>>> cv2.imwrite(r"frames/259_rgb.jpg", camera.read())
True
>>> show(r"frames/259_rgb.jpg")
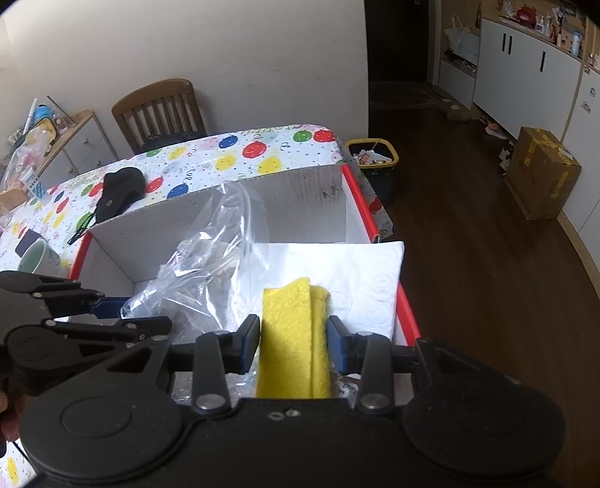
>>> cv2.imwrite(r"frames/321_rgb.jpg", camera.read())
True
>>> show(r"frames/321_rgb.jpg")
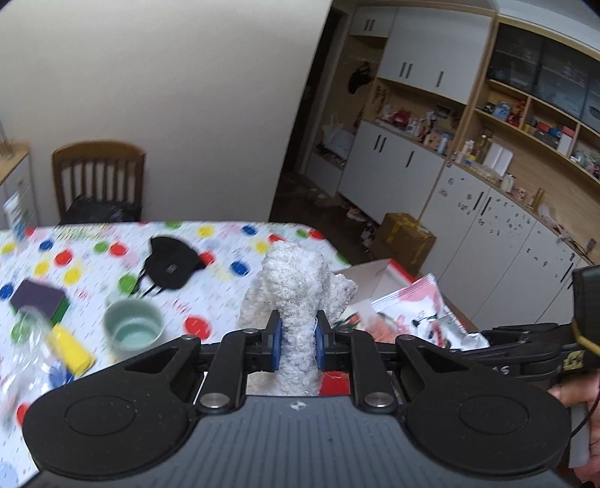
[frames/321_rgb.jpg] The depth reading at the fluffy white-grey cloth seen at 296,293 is 13.8 centimetres.
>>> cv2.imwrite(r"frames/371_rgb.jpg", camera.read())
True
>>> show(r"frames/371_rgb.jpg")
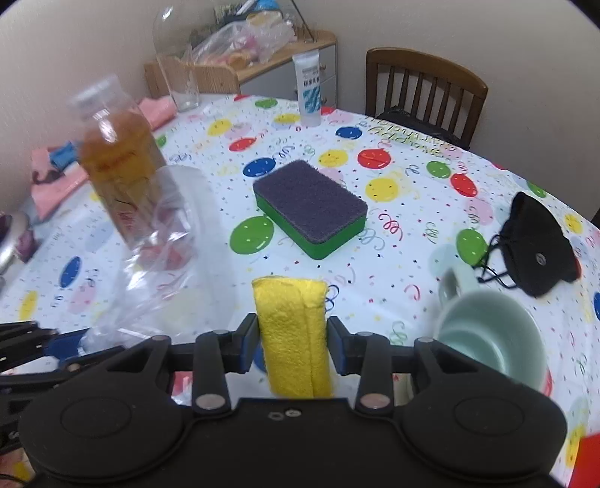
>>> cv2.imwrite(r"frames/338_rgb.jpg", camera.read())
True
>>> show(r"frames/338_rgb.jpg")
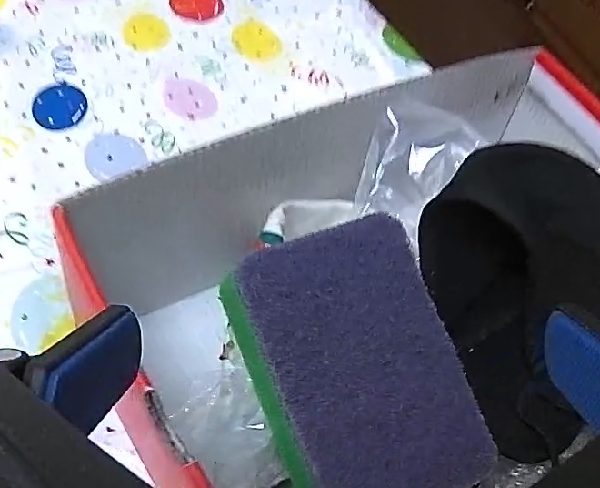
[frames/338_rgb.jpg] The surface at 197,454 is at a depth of 25.6 centimetres.
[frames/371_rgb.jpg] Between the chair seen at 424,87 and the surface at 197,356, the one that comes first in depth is the surface at 197,356.
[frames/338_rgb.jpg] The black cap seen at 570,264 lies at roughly 24.9 centimetres from the camera.
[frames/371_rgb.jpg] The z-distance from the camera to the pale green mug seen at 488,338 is 15.9 centimetres.
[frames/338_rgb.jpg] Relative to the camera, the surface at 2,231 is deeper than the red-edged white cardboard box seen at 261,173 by 5.3 centimetres.
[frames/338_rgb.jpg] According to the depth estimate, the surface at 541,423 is 25.4 centimetres from the camera.
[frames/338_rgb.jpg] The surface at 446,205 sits 26.0 centimetres from the camera.
